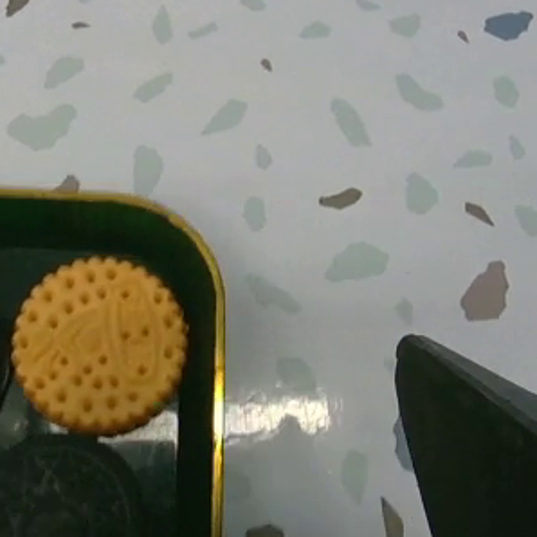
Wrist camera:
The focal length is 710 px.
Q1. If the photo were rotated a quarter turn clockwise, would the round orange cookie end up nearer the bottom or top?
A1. top

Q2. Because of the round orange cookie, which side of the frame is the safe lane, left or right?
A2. right

